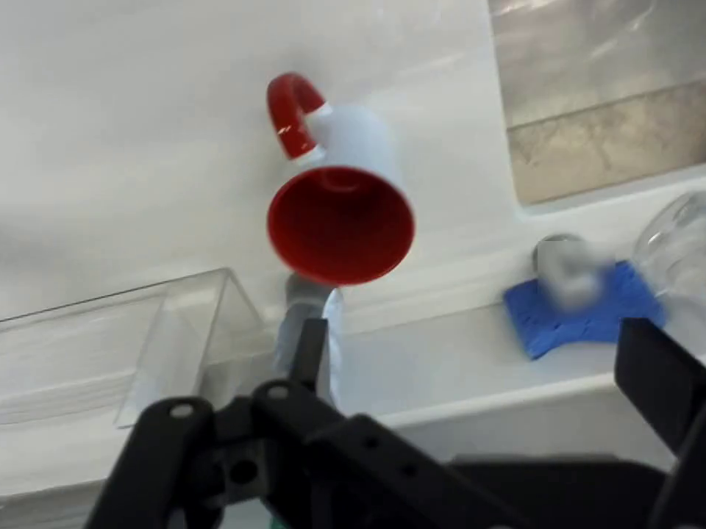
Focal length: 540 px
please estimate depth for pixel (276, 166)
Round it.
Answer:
Around 41 centimetres
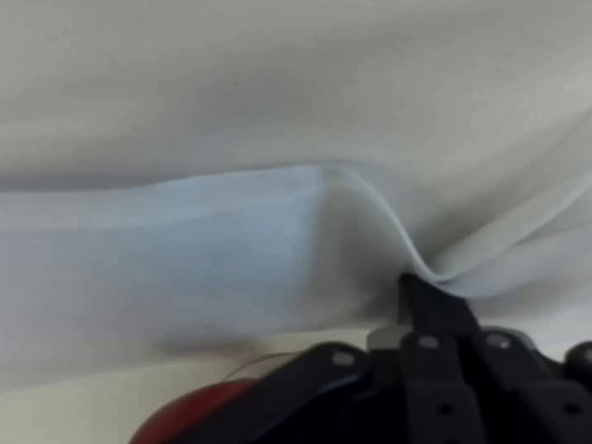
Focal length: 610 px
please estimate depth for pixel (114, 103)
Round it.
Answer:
Around 13 centimetres
